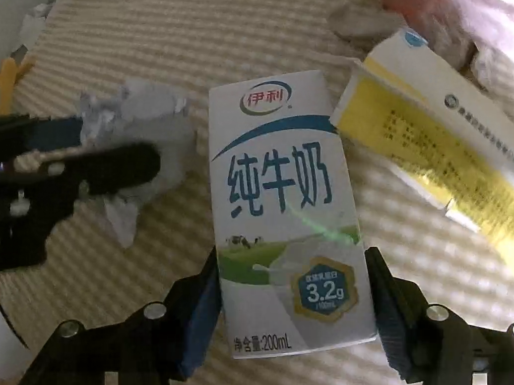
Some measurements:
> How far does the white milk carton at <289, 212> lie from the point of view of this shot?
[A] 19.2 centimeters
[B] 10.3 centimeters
B
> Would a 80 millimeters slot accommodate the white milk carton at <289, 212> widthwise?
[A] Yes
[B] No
A
